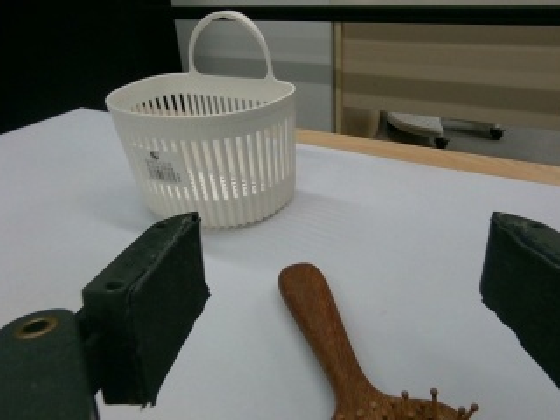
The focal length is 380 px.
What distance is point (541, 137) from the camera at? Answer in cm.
Somewhere near 177.0 cm.
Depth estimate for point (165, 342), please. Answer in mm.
I'd estimate 79 mm.
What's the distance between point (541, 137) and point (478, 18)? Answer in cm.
Roughly 119.1 cm in a straight line.
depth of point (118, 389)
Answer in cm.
I'd estimate 7.2 cm.
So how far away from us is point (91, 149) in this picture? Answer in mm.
The camera is 505 mm from point (91, 149).
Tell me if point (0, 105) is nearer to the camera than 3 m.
Yes
